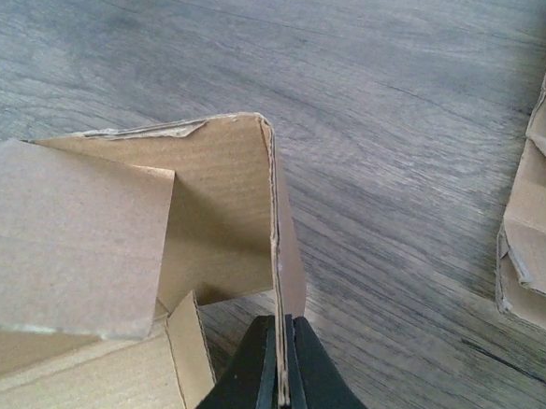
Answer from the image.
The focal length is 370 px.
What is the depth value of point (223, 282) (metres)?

0.16 metres.

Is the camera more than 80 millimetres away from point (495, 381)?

Yes.

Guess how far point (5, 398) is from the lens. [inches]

6 inches.

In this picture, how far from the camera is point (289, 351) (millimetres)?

73 millimetres.

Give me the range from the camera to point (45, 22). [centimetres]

36 centimetres.

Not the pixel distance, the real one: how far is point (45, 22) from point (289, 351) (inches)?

17 inches.

